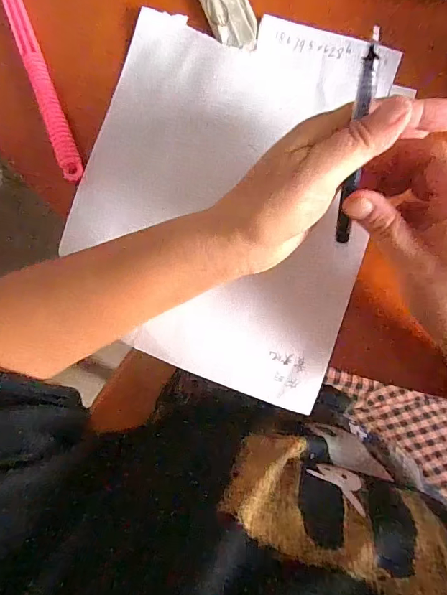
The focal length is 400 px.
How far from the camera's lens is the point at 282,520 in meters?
0.259

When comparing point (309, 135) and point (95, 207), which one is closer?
point (309, 135)

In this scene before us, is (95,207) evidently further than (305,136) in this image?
Yes

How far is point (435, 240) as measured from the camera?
0.222 meters

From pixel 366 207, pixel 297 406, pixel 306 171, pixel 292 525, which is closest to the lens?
pixel 306 171

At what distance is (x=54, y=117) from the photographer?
1.088 ft

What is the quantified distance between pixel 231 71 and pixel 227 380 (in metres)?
0.261

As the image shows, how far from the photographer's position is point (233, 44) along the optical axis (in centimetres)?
32.9

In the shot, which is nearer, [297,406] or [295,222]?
[295,222]

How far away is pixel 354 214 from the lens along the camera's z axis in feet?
0.753

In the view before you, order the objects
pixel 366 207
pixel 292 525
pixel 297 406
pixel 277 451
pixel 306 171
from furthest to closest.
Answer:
1. pixel 297 406
2. pixel 277 451
3. pixel 292 525
4. pixel 366 207
5. pixel 306 171

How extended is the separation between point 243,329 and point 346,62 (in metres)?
0.238

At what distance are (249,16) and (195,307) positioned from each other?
0.254 m

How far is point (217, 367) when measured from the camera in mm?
335

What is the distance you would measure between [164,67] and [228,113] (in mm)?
73

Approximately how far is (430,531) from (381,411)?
281 mm

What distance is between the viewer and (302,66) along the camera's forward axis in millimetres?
324

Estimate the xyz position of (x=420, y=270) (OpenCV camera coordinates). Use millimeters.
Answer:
(110, -16, 225)

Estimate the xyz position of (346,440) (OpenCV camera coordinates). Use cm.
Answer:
(10.9, 12.6, 37.2)

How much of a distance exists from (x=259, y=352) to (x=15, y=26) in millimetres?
361

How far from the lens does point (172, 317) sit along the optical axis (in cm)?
33.8

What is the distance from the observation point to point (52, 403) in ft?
1.009

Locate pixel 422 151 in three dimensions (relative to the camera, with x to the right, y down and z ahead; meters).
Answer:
(0.112, -0.083, 0.222)
